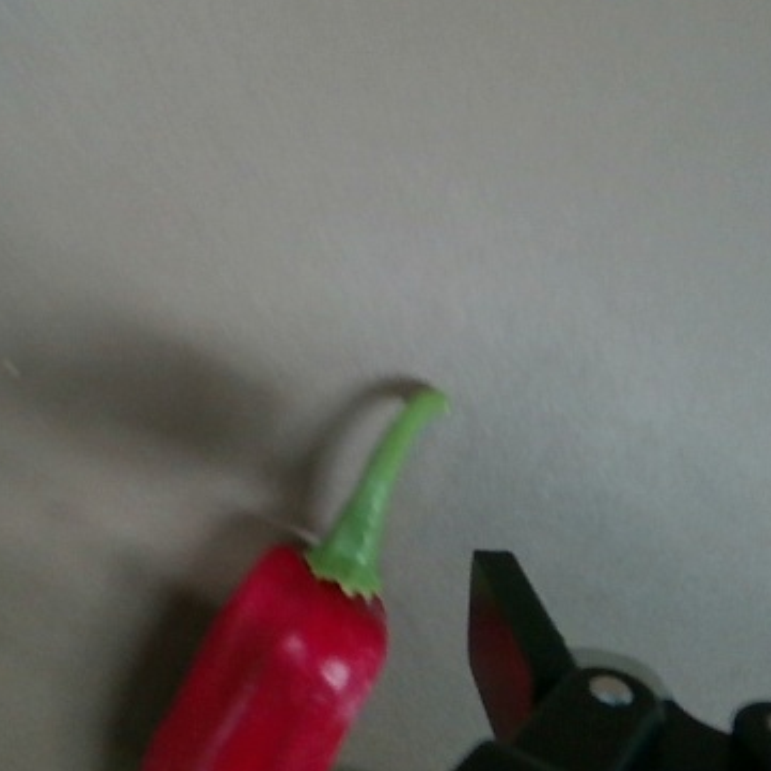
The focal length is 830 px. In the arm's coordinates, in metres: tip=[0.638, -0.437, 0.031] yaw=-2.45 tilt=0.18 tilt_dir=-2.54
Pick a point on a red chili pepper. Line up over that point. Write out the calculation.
Red chili pepper: at (295, 650)
Spot straight below the gripper: (210, 530)
Error right in the picture: about 0.016 m
Error up in the picture: about -0.018 m
Picture right, in the arm's axes = (cos(yaw), sin(yaw)) = (cos(-2.45), sin(-2.45)) = (-0.770, -0.638)
Picture up, in the arm's axes = (-sin(yaw), cos(yaw)) = (0.638, -0.770)
Move = error right * picture right + error up * picture up = 0.016 * (-0.770, -0.638) + (-0.018) * (0.638, -0.770) = (-0.024, 0.004) m
New position = tip + move = (0.638, -0.437) + (-0.024, 0.004) = (0.614, -0.433) m
Distance to move = sqrt((-0.024)^2 + 0.004^2) = 0.024 m
Already lined up (within 0.02 m)? 0.024 >= 0.02, so no
